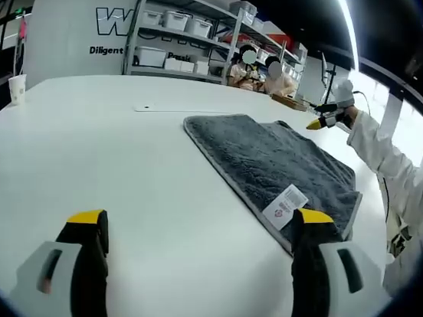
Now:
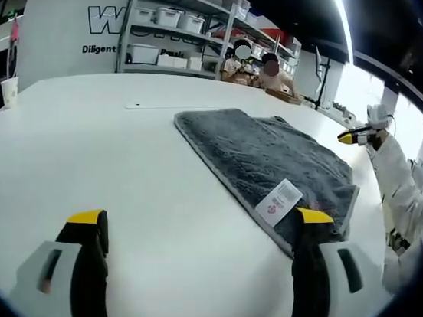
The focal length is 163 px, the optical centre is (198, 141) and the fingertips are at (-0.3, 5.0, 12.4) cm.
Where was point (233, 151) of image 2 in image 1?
[241, 156]
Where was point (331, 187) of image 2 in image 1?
[335, 194]
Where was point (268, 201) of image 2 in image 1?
[275, 206]
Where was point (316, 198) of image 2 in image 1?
[321, 204]
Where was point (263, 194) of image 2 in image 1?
[270, 199]
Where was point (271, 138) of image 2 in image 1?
[278, 144]
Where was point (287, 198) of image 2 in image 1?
[294, 203]
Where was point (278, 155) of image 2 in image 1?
[285, 161]
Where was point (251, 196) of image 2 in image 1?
[259, 200]
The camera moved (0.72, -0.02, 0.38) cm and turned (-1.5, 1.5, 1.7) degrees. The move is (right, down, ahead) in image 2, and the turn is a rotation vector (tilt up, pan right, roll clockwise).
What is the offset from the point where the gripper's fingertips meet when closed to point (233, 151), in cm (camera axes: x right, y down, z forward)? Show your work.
In image 1: (241, 156)
Lens distortion: small
With the camera's turn undone = (241, 156) rotated by (1.5, -1.5, -1.7) degrees = (237, 150)
Disparity in x = 237 - 233 = 4 px, too small to triangulate
Estimated depth ≈ 23.2 cm
Right of the camera = (x - centre x) · depth / focal length = (233 - 198) · 23.2 / 163 = 5.0 cm
Down from the camera = (y - centre y) · depth / focal length = (151 - 141) · 23.2 / 163 = 1.4 cm
From the fingertips = (right, down, depth) - fingertips = (5.0, 1.4, 23.2) - (-0.3, 5.0, 12.4) = (5.3, -3.6, 10.8) cm
Between the fingers? no
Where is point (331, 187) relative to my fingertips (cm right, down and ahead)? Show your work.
In image 1: (335, 194)
Lens distortion: too large to triangulate
Estimated depth ≈ 18.3 cm
Right of the camera ≈ 20.9 cm
Down from the camera ≈ 7.3 cm
From the fingertips = (right, down, depth) - fingertips = (20.9, 7.3, 18.3) - (-0.3, 5.0, 12.4) = (21.2, 2.3, 5.9) cm
Between the fingers? no
